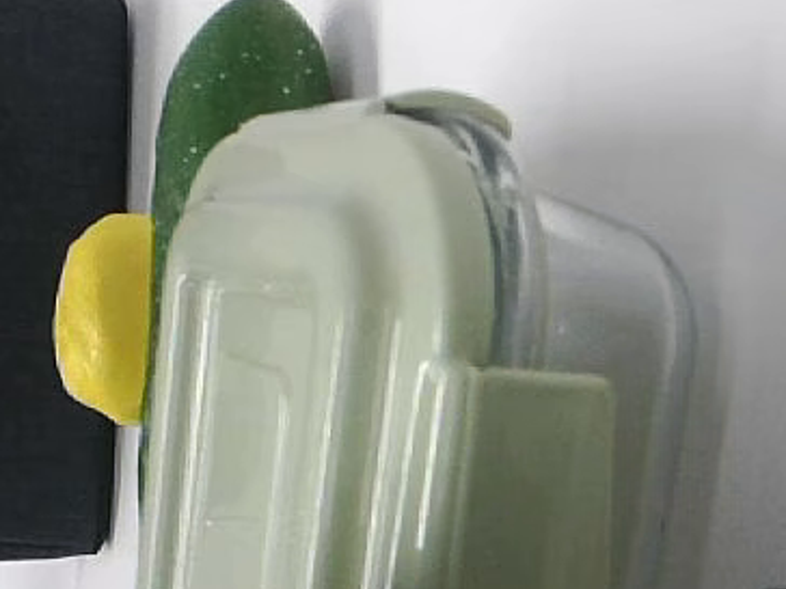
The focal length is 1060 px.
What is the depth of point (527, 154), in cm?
19.4
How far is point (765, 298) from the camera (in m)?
0.147
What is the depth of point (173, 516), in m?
0.184
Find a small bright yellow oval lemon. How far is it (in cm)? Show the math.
Location: (104, 292)
Opposite edges: (97, 411), (107, 215)
Size in the image = √((107 - 97)² + (411 - 215)²) = 196 px
True size ≈ 6.2 cm
Depth = focal length × true size / size in the image = 1060 × 6.2 / 196 = 33.5 cm
